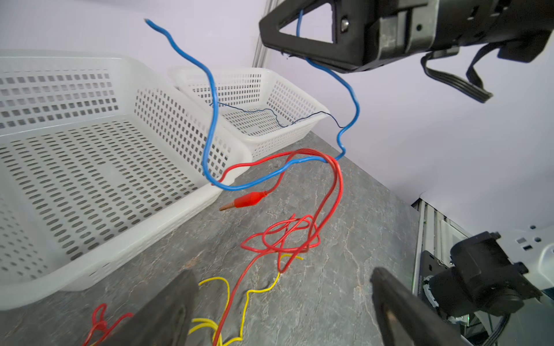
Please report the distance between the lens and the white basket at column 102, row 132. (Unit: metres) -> About 0.354 m.
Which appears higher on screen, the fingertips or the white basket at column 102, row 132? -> In the frame, the white basket at column 102, row 132 appears higher than the fingertips.
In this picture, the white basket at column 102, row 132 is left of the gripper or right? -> Left, judging by the image.
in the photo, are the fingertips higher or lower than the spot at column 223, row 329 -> In the photo, the fingertips appear higher than the spot at column 223, row 329.
